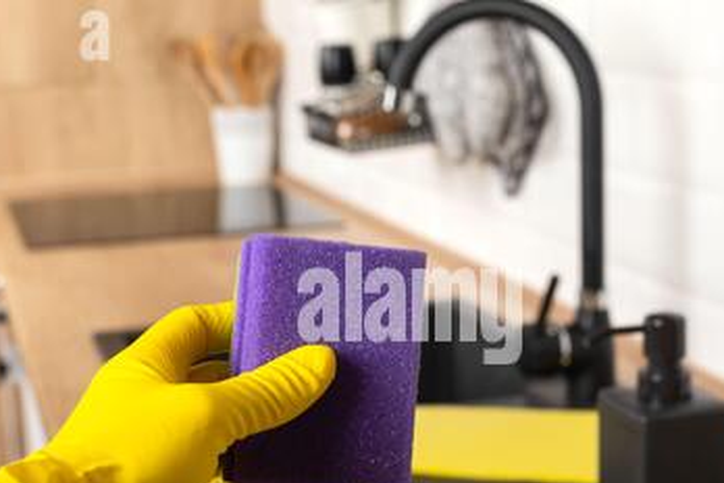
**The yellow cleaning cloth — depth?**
5.3 ft

